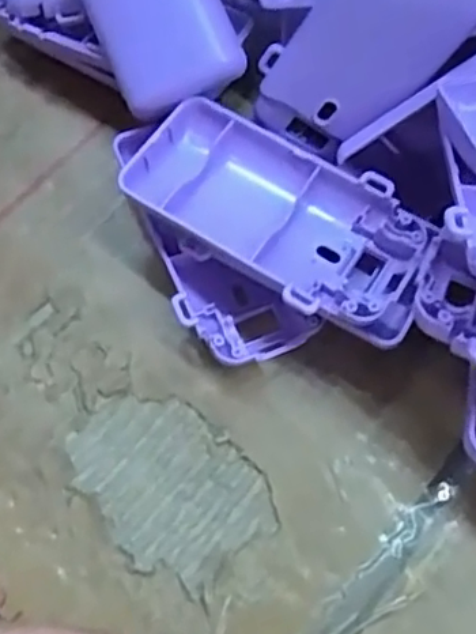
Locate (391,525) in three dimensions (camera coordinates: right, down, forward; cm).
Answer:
(4.8, 6.4, 25.0)

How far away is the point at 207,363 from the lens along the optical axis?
0.893 feet

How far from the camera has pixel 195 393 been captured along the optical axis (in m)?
0.27

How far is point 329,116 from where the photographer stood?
0.839 ft

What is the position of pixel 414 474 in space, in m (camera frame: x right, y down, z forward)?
(0.056, 0.049, 0.256)

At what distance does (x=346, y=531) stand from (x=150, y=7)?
182 mm

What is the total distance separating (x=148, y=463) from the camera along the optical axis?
0.863ft

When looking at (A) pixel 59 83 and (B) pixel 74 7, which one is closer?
(B) pixel 74 7

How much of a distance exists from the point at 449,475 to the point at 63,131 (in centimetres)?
18.8

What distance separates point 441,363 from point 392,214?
0.06 meters

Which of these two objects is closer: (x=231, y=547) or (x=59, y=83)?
(x=231, y=547)

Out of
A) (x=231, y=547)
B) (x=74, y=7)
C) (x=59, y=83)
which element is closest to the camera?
(x=231, y=547)

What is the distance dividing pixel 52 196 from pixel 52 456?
0.09 metres

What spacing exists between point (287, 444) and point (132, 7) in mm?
155

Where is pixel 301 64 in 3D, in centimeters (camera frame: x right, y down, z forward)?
(2.1, -8.6, 25.7)

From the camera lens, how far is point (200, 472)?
0.26 m

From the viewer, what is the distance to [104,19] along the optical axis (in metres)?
0.26

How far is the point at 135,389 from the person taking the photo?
27.0 centimetres

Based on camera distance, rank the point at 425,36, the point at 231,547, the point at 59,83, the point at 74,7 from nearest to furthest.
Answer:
1. the point at 425,36
2. the point at 231,547
3. the point at 74,7
4. the point at 59,83

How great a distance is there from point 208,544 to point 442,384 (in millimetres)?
91

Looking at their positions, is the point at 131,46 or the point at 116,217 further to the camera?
the point at 116,217

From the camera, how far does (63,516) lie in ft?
0.84

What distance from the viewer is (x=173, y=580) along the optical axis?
24.9 cm
